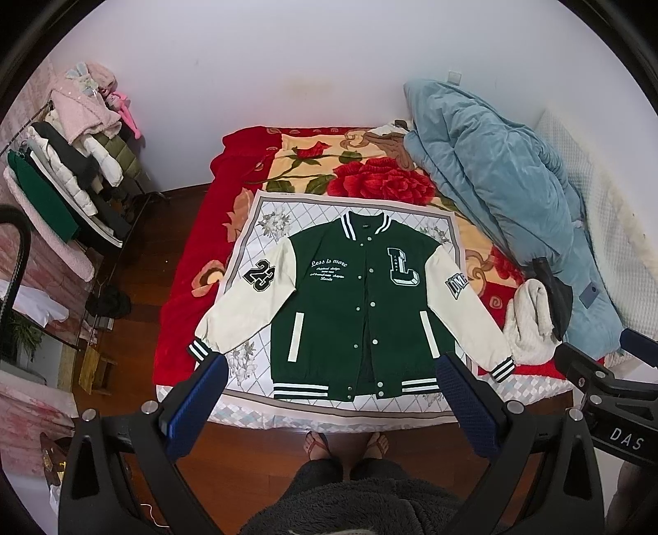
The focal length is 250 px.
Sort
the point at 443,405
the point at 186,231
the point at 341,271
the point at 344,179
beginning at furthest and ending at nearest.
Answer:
the point at 186,231
the point at 344,179
the point at 341,271
the point at 443,405

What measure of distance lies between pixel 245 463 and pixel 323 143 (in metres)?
1.640

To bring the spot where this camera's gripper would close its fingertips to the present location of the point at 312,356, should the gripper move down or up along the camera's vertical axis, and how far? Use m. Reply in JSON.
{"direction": "down", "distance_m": 0.179}

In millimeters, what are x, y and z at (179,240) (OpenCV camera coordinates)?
(-1013, -265, 1483)

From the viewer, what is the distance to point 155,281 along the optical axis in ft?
4.390

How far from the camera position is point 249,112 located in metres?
1.198

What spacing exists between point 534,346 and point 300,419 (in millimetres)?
778

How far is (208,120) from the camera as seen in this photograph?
1.204m

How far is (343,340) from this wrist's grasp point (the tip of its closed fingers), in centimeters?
59.5

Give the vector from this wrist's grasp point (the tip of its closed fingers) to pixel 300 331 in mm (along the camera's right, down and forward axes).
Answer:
(-86, 118, 598)

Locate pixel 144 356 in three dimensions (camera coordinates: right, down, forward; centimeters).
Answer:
(-105.6, 43.6, 110.9)

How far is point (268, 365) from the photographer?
0.672 meters

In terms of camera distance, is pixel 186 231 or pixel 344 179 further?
pixel 186 231

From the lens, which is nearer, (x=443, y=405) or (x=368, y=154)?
(x=443, y=405)

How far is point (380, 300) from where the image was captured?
2.521 ft

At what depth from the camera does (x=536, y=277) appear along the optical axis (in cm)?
69.2

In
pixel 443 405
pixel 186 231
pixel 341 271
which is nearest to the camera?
pixel 443 405

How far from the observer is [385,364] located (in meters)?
0.661

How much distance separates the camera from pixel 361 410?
62.3cm

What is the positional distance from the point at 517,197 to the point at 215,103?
1.585 meters

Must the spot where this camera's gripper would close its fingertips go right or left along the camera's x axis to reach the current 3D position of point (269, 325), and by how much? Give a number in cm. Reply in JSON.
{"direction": "left", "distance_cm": 18.2}

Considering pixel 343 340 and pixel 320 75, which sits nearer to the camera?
pixel 343 340

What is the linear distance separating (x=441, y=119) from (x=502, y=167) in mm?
377

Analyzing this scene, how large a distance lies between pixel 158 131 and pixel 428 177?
171.1 cm

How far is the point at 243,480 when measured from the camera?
846 millimetres

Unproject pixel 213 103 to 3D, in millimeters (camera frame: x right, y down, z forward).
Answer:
(-684, -1039, 1106)

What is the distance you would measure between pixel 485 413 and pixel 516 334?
83.1cm
